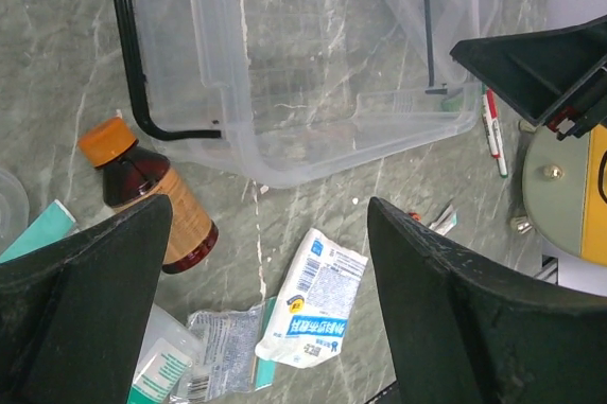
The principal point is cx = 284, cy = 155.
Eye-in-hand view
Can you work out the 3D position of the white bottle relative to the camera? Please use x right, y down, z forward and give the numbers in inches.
[-2.7, 4.8, 9.8]

